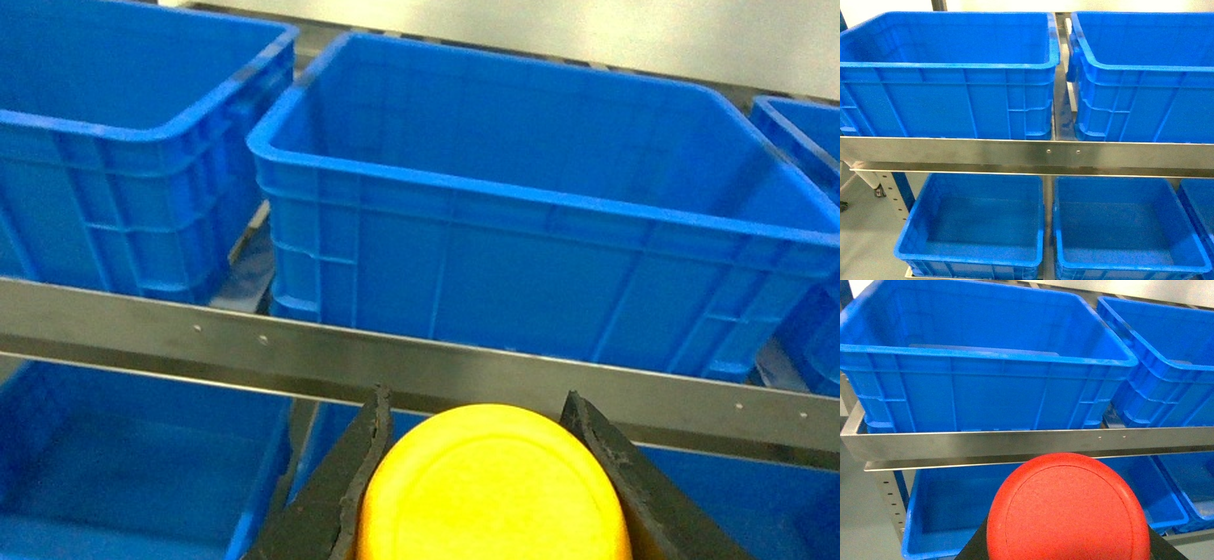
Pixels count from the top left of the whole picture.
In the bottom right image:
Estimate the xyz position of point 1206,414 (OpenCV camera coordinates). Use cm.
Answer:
(35.8, -2.4, 48.9)

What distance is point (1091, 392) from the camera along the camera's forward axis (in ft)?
1.267

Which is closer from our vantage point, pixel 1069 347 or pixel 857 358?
pixel 857 358

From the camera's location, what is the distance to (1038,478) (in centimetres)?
7.1

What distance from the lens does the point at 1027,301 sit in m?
0.554

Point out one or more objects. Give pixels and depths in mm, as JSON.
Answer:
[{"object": "red button", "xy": [1068, 511], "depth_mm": 69}]

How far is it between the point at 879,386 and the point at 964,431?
13.6cm

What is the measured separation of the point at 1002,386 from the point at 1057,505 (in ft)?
0.946

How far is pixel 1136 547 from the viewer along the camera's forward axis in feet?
0.199

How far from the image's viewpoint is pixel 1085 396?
0.390 metres

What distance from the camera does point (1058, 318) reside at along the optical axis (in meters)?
0.587

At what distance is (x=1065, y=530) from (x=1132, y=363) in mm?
344

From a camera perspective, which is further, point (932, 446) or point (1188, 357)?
point (1188, 357)

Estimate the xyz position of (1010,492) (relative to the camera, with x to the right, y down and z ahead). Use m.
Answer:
(-0.006, 0.018, 0.065)

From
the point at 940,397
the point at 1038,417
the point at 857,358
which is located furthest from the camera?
the point at 1038,417

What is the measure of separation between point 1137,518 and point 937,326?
2.019 ft

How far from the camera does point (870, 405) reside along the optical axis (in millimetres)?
335

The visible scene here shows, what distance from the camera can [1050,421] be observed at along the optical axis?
1.364 ft
